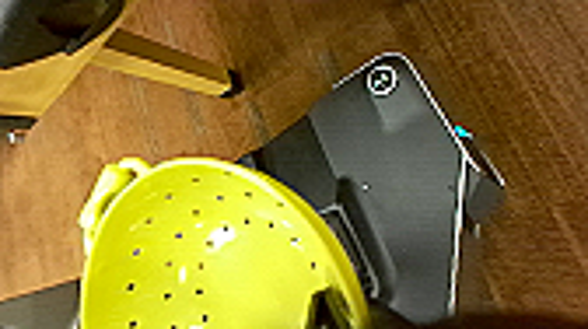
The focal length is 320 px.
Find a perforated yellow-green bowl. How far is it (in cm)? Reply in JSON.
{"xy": [215, 250], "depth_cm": 16.7}
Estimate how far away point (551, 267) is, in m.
0.671
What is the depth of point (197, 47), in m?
1.289
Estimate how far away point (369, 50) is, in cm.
88.8
